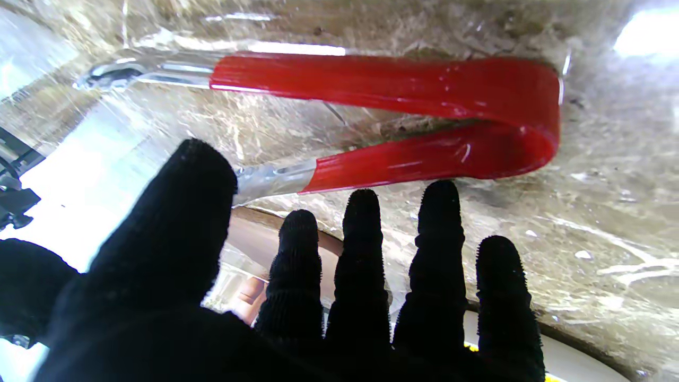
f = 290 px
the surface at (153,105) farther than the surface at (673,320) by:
6.3 centimeters
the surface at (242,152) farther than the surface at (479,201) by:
6.9 centimeters
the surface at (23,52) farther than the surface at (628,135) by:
15.1 centimeters
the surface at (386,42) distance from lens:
9.6 centimeters
